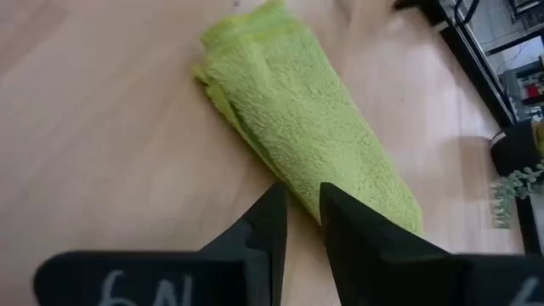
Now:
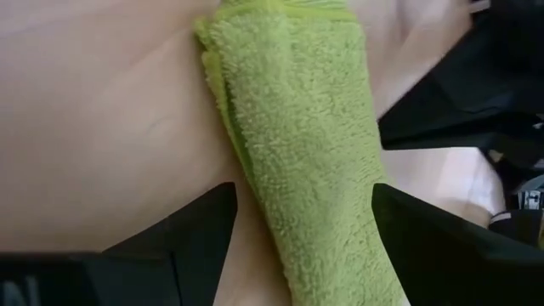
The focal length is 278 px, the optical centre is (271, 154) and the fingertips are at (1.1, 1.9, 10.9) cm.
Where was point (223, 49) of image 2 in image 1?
[222, 80]
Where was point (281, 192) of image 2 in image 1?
[296, 164]
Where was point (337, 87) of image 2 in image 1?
[308, 78]
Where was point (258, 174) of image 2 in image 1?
[275, 157]
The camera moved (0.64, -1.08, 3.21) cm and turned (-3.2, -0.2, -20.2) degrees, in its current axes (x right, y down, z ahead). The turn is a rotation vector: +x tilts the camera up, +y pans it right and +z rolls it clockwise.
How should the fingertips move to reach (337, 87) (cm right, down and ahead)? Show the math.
Same point in image 1: (308, 78)
Lens distortion: small
Corrected for the turn = (308, 78) rotated by (3.2, 0.2, 20.2) degrees = (337, 79)
Parallax in y = 79 - 87 = -8 px, too small to triangulate
Estimated depth ≈ 12.3 cm
Right of the camera = (x - centre x) * depth / focal length = (337 - 271) * 12.3 / 278 = 2.9 cm
Down from the camera = (y - centre y) * depth / focal length = (87 - 154) * 12.3 / 278 = -3.0 cm
From the fingertips = (right, down, depth) - fingertips = (2.9, -3.0, 12.3) - (1.1, 1.9, 10.9) = (1.8, -4.9, 1.4) cm
Between the fingers? no
